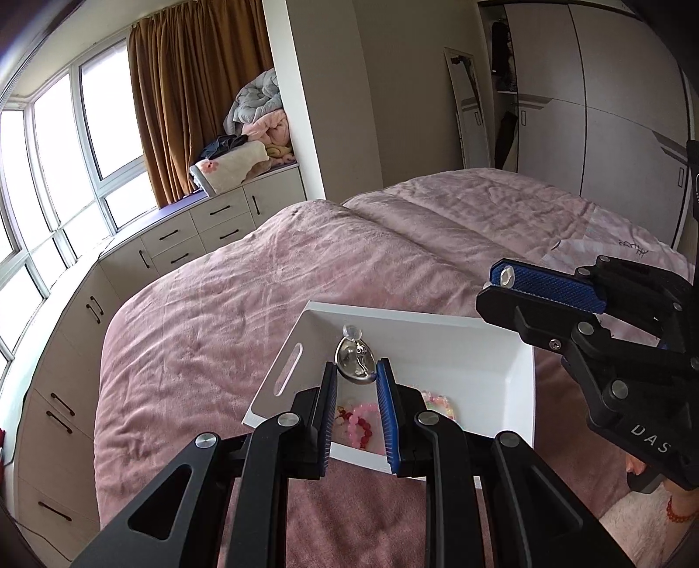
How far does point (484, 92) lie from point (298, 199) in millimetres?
1889

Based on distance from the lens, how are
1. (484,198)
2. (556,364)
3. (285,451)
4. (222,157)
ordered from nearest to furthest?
1. (285,451)
2. (556,364)
3. (484,198)
4. (222,157)

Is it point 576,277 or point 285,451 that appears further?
point 576,277

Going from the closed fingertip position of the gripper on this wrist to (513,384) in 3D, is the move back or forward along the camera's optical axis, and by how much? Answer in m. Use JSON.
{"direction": "forward", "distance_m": 0.156}

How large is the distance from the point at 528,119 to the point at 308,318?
2.468m

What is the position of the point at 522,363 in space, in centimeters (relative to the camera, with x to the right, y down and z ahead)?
(19.6, 7.1, 25.8)

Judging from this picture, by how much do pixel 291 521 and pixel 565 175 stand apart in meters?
2.477

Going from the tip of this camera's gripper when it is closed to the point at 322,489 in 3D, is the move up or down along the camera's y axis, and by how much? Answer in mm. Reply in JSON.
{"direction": "down", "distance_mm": 189}

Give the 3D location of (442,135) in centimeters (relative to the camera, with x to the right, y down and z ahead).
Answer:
(66.7, -122.2, 162.4)

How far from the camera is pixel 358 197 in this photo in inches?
36.01

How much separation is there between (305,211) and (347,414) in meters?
0.572

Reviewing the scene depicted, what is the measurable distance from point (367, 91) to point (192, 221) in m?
1.252

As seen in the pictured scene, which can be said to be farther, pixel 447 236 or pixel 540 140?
pixel 540 140

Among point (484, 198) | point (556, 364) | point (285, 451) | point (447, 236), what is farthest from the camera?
point (484, 198)

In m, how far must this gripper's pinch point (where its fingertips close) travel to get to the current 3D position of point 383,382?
0.031

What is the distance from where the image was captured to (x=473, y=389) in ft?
1.057

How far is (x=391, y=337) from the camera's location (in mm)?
340

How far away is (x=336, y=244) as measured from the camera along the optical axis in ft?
1.879

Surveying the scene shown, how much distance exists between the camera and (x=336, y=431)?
12.54 inches

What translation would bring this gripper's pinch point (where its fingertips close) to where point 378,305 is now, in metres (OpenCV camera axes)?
(0.043, -0.028, 0.309)

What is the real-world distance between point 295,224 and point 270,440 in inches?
26.44

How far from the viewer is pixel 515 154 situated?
72.13 inches

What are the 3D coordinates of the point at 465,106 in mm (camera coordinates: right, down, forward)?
(939, -1619, 1652)

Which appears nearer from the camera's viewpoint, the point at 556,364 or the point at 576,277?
the point at 576,277

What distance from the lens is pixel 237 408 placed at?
14.01 inches

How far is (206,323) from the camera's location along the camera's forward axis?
0.499 meters

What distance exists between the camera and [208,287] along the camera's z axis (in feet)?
1.942
